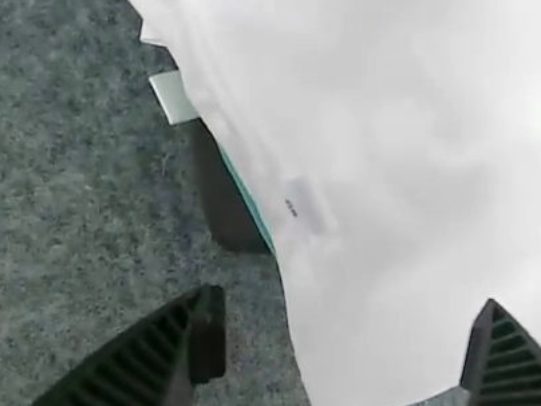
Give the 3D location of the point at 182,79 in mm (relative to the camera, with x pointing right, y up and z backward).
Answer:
(-22, 30, -149)

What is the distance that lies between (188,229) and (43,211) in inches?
1.74

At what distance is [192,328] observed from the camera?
11.2 centimetres

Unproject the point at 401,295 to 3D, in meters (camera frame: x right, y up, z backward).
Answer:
(0.033, -0.023, -0.152)

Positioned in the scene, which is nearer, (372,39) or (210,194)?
(372,39)

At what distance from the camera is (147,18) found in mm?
139

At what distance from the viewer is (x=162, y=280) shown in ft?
0.633

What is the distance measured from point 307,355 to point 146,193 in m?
0.072

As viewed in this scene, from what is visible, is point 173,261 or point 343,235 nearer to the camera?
point 343,235

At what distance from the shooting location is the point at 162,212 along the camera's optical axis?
19.1 centimetres

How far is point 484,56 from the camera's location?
0.143 meters

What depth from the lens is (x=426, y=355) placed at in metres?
0.153

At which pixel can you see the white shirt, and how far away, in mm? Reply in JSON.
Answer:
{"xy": [427, 83], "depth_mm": 143}

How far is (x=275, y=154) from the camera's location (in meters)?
0.144

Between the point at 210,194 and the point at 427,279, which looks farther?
the point at 210,194

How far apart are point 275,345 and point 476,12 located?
0.119 meters

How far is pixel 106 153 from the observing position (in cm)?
18.6
